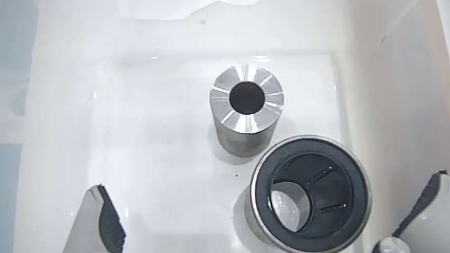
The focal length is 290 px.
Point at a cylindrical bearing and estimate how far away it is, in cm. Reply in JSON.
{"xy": [330, 183], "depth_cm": 13.4}
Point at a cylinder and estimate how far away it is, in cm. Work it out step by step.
Position in the image: (246, 96)
Edge pixels: (213, 118), (283, 102)
Apparent size = √((283 - 213)² + (118 - 102)²) = 72 px
Actual size ≈ 3.6 cm
Distance from the camera = focal length · actual size / apparent size = 290 · 3.6 / 72 = 14.5 cm
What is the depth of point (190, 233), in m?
0.181
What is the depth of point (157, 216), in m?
0.182
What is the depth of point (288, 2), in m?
0.166
